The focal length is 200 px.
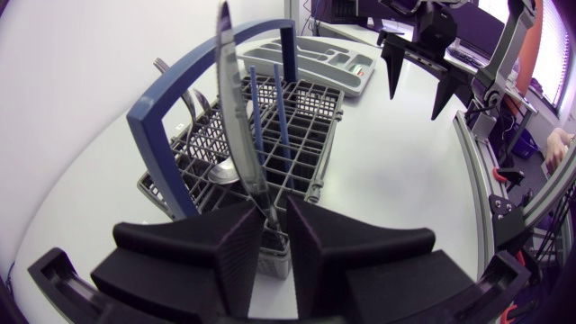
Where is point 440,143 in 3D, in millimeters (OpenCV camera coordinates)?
(349, -7, 342)

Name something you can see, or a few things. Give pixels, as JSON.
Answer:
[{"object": "drawer organizer", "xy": [315, 56]}]

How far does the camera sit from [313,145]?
187 millimetres

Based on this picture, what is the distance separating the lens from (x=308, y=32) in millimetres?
1383

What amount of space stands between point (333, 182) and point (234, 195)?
0.190 metres

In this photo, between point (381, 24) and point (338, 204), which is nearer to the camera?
point (338, 204)

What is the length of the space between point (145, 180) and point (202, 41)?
0.741 metres

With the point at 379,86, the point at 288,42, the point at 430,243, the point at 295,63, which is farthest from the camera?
the point at 379,86

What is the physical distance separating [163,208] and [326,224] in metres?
0.136

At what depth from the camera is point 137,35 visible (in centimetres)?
43.9

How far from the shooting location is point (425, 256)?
0.115 ft

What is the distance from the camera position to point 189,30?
2.045 feet

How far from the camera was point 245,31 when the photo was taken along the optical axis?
12.5 cm

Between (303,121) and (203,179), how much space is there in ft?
0.374

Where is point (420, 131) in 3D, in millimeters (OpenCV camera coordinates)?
(309, -33, 370)

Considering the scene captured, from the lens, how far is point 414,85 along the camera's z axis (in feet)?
1.745

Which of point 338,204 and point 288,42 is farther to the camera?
point 338,204

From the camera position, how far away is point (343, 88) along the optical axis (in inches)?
17.06
